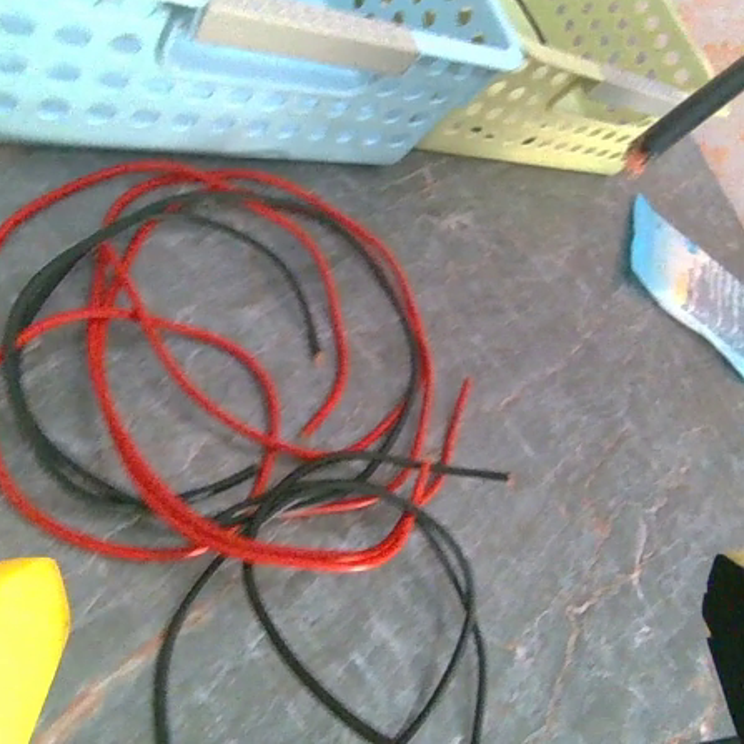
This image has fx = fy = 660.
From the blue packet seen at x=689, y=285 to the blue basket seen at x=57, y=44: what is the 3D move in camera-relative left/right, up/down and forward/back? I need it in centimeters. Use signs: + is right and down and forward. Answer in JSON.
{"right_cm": -30, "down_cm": -4, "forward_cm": -25}
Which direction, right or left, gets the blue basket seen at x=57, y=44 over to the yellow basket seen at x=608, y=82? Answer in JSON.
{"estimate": "right"}
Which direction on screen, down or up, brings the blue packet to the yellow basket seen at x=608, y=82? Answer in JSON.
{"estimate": "up"}
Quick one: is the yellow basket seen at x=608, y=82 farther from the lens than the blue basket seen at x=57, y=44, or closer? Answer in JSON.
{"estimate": "farther"}
